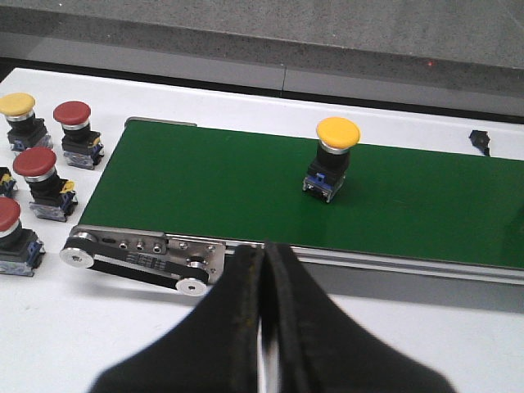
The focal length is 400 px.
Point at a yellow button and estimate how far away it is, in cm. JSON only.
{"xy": [339, 133], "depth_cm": 33.6}
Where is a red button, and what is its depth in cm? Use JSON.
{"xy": [71, 112], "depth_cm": 43.3}
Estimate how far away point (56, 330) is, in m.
0.34
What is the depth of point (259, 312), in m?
0.10
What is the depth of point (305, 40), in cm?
55.5
